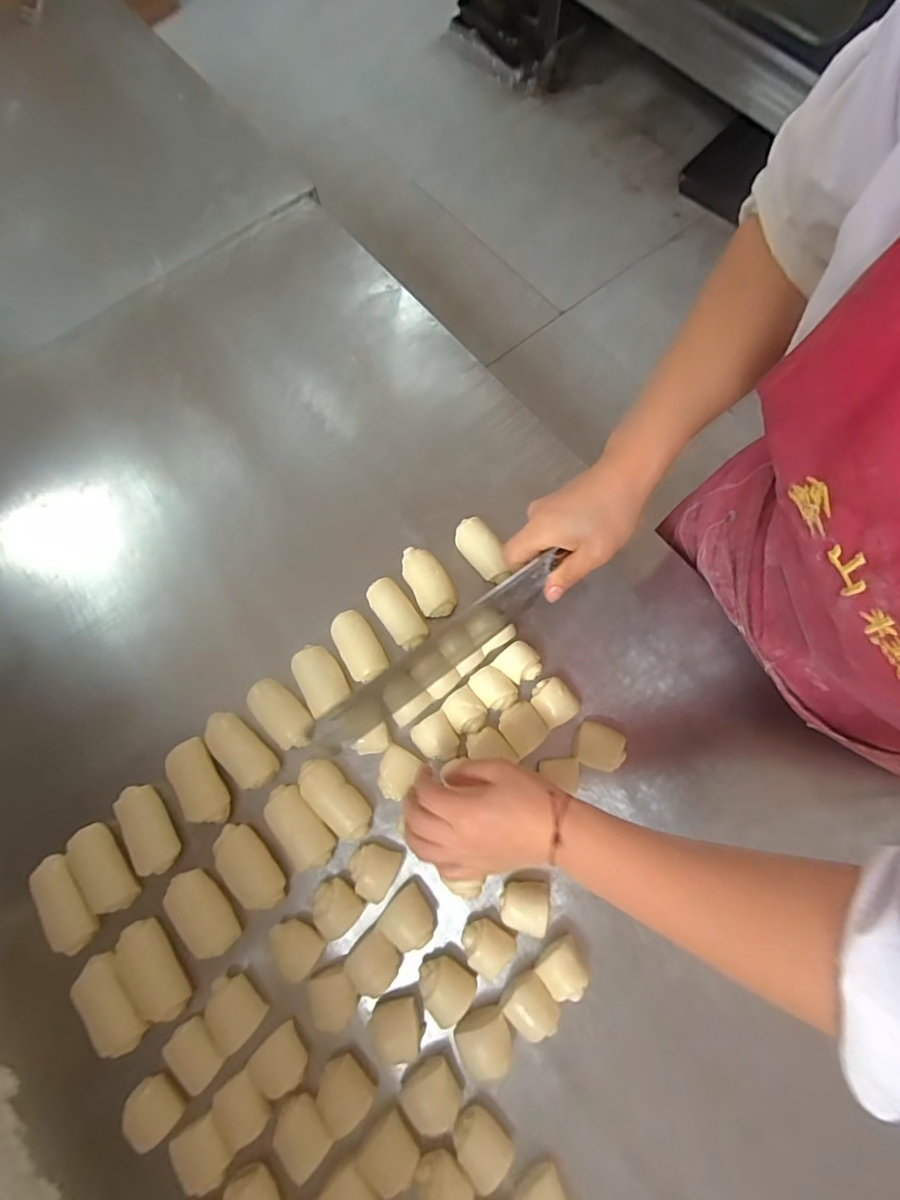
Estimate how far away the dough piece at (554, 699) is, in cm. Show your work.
Edge pixels: (540, 681), (569, 722)
Physical span ≈ 4.8 cm
Span in pixels = √((569 − 540)² + (722 − 681)²) = 50 px
Focal length ≈ 510 px
Distance from the camera = focal length × physical span ÷ span in pixels = 510 × 4.8 ÷ 50 = 49.0 cm
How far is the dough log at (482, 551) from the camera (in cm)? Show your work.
Edge pixels: (460, 523), (507, 577)
Physical span ≈ 7.5 cm
Span in pixels = √((507 − 460)² + (577 − 523)²) = 72 px
Distance from the camera = focal length × physical span ÷ span in pixels = 510 × 7.5 ÷ 72 = 53.1 cm
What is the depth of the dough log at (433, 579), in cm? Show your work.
Edge pixels: (410, 547), (446, 616)
Physical span ≈ 8.1 cm
Span in pixels = √((446 − 410)² + (616 − 547)²) = 78 px
Distance from the camera = focal length × physical span ÷ span in pixels = 510 × 8.1 ÷ 78 = 53.0 cm
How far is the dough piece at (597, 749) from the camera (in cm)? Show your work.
Edge pixels: (573, 746), (626, 746)
Physical span ≈ 5.0 cm
Span in pixels = 626 − 573 = 53 px
Distance from the camera = focal length × physical span ÷ span in pixels = 510 × 5.0 ÷ 53 = 48.1 cm
